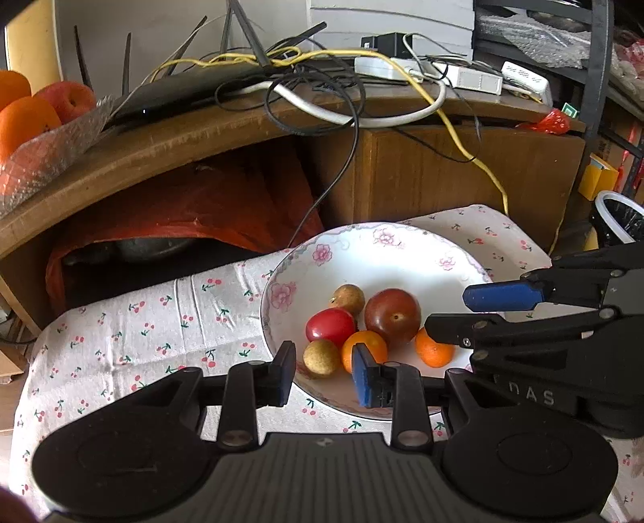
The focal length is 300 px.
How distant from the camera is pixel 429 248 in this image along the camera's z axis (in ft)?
0.80

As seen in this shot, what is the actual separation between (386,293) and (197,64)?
1.284 ft

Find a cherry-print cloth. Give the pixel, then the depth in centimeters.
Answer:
(140, 322), 21.8 centimeters

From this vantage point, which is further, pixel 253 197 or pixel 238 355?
pixel 253 197

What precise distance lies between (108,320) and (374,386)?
0.24m

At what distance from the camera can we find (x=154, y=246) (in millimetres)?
284

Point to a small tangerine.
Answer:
(432, 349)

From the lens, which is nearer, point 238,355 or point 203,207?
point 238,355

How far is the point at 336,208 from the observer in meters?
0.35

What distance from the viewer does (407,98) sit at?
220mm

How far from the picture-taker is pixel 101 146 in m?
0.20

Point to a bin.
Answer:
[619,217]

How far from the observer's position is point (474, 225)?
29.1 cm

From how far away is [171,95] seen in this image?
23.0 cm

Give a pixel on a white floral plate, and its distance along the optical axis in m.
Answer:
[422,249], 0.245 m

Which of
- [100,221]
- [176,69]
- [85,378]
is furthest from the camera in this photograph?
[176,69]

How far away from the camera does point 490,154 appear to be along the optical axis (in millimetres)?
277

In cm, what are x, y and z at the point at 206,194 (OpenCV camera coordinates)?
(-11.6, -8.4, 27.3)

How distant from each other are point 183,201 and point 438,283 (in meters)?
0.25

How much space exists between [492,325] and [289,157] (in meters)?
0.36

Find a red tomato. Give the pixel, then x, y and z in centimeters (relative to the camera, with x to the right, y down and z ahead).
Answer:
(330, 326), at (0.4, 3.0, 18.8)

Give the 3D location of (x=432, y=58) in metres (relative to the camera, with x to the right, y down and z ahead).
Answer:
(0.177, -0.358, 0.367)

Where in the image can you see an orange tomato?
[371, 344]
